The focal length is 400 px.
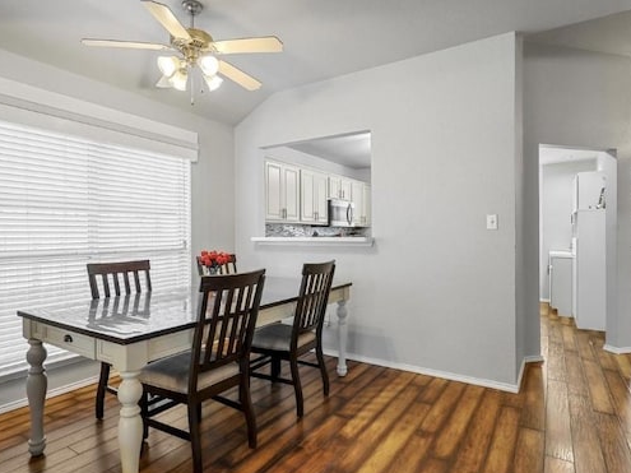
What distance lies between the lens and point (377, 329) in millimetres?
3443

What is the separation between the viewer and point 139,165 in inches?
136

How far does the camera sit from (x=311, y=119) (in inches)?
149

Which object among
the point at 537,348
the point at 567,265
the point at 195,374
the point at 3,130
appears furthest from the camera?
the point at 567,265

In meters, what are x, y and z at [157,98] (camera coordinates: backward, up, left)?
(-3.47, 1.22, 1.40)

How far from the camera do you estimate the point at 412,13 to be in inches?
103

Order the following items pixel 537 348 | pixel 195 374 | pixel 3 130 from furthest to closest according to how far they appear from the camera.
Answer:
1. pixel 537 348
2. pixel 3 130
3. pixel 195 374

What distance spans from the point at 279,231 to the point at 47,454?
351 cm

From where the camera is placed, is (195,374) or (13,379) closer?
(195,374)

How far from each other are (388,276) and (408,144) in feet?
3.66

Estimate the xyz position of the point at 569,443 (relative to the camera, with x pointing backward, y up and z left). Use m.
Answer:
(-2.18, -1.12, -1.38)

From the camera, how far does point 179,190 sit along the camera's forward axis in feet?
12.5

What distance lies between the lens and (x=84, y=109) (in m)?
2.92

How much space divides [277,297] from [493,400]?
1632 millimetres

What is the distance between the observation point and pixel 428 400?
8.91 ft

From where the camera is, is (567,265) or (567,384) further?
(567,265)

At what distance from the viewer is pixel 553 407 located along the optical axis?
8.58 ft

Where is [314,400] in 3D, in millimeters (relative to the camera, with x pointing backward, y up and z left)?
(-2708, -1112, 10)

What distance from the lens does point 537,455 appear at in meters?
2.07

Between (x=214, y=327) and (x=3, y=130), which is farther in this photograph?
(x=3, y=130)

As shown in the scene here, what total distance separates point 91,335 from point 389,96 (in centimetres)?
281

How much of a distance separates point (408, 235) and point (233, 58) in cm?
207

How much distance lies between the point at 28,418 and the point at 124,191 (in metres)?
1.74
